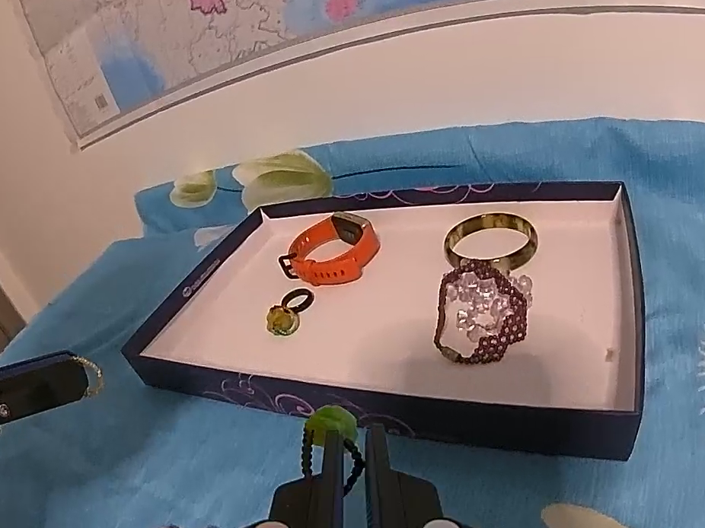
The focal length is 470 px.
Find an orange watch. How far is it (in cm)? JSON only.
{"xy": [345, 226], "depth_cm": 34.2}
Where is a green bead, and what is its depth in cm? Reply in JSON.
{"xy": [328, 418], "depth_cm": 13.2}
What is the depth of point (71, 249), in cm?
83.8
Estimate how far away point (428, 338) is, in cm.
25.0
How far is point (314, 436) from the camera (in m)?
0.130
